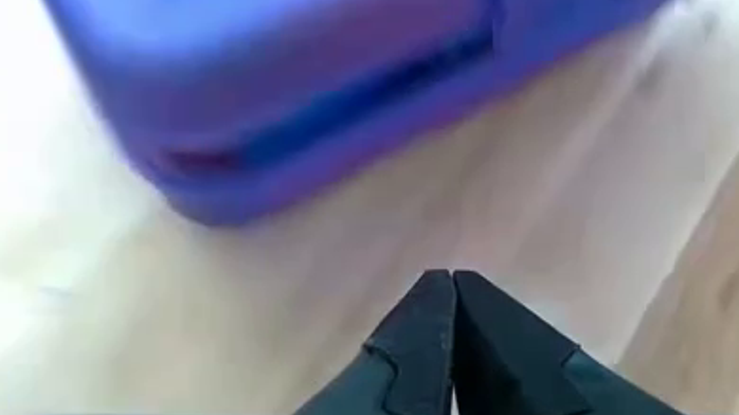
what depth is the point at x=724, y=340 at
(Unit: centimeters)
17.8 centimeters

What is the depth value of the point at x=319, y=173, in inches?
6.8 inches

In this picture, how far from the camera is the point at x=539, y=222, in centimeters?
18.8 centimeters

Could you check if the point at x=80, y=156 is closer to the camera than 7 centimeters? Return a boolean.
false

